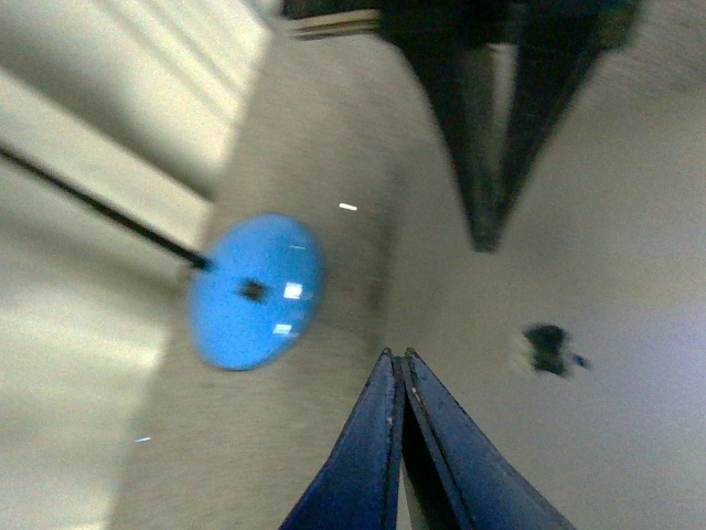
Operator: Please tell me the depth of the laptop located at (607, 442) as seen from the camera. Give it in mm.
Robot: approximately 201 mm
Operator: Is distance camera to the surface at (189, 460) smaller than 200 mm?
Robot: no
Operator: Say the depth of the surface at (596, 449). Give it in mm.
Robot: approximately 202 mm
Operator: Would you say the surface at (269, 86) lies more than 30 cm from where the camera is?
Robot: yes
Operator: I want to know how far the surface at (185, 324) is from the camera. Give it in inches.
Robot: approximately 16.3 in
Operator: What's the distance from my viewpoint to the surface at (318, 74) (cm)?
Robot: approximately 45.0 cm
